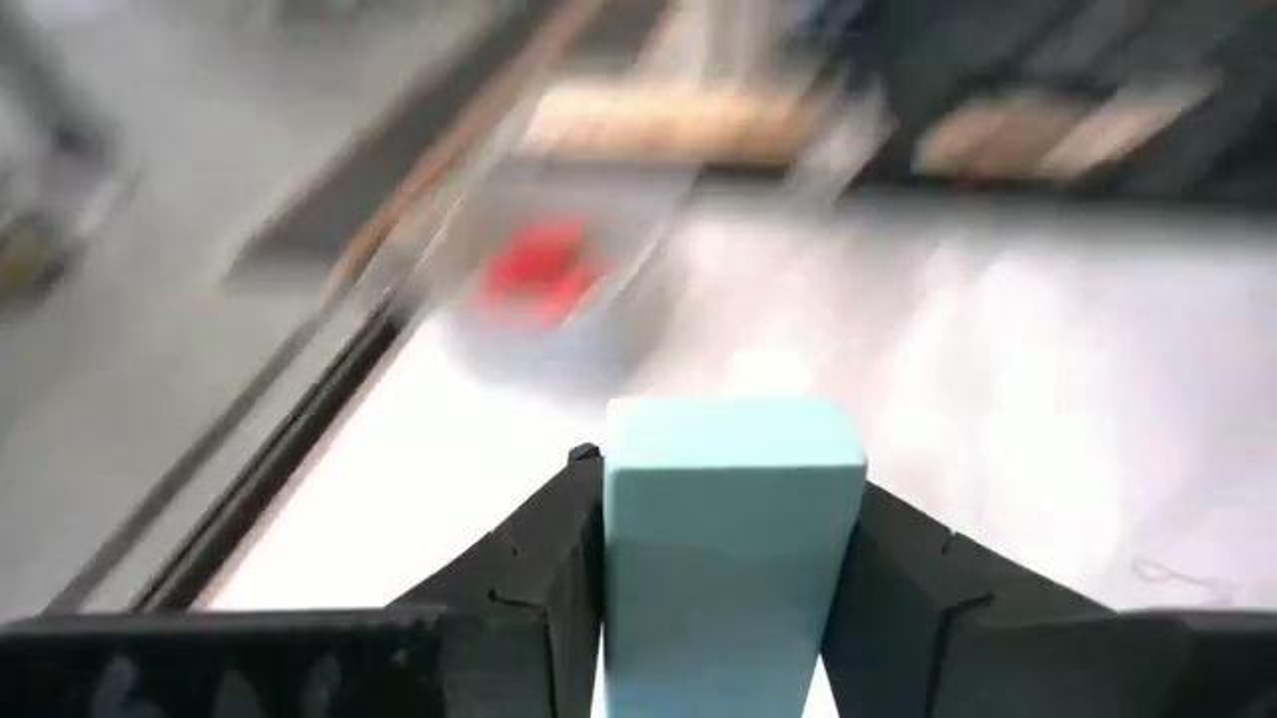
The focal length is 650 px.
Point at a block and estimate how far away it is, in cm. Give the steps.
Location: (733, 479)
Endpoints: (605, 558), (841, 558)
Apparent size = 841 - 605 = 236 px
True size ≈ 3.0 cm
Distance from the camera = focal length · true size / apparent size = 650 · 3.0 / 236 = 8.3 cm
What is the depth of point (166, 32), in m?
4.16
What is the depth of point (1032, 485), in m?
0.38
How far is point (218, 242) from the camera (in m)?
2.64
